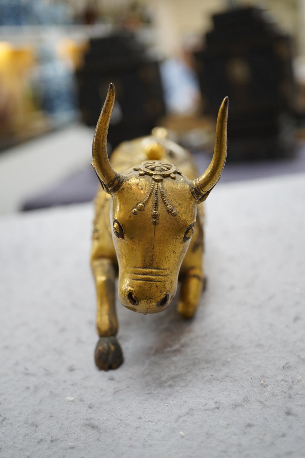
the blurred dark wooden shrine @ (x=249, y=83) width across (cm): 24
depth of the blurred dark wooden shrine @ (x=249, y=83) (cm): 170
